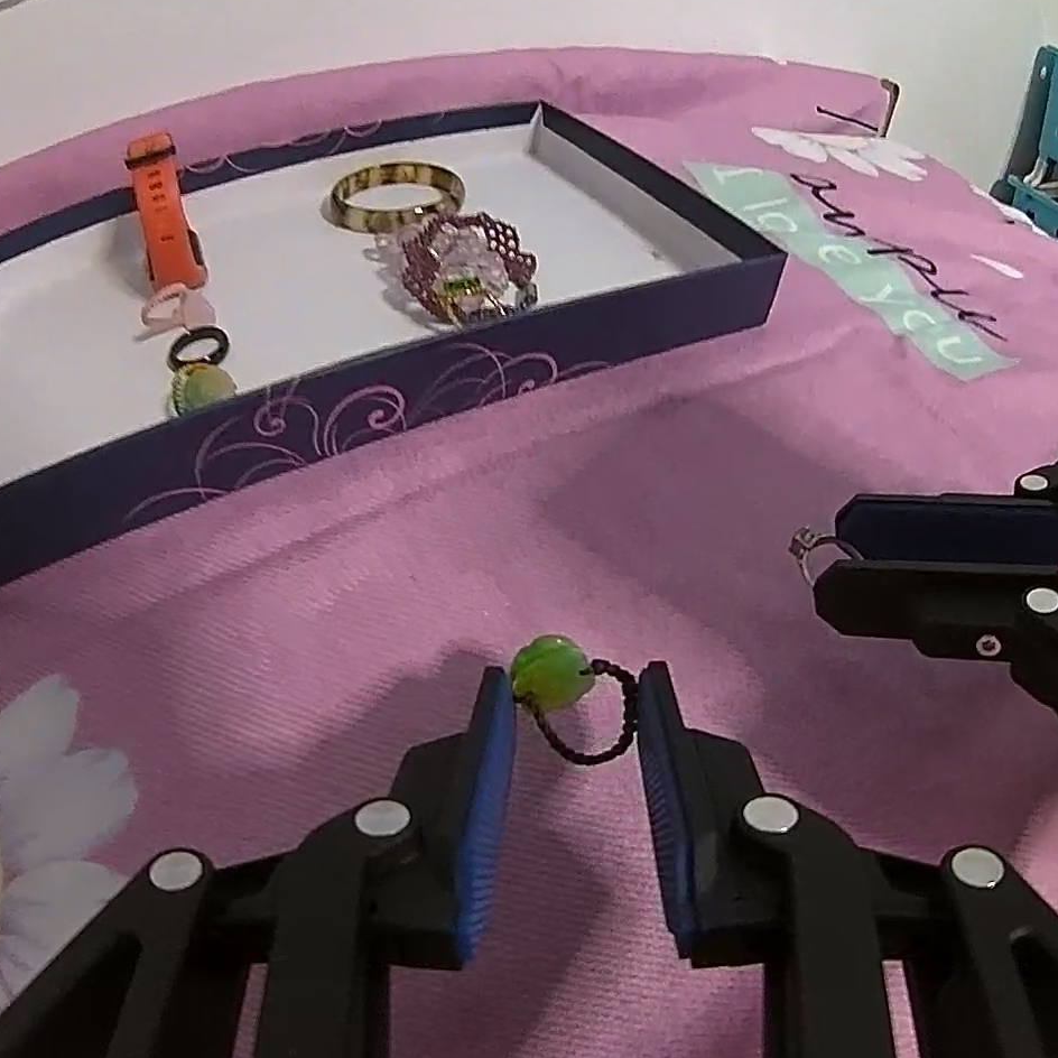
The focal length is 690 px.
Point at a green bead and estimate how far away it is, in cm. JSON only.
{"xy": [550, 675], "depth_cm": 12.3}
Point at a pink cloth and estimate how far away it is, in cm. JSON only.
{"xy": [226, 675], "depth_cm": 13.9}
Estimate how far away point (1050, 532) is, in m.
0.125
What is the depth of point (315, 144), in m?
0.278
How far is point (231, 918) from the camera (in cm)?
6.4
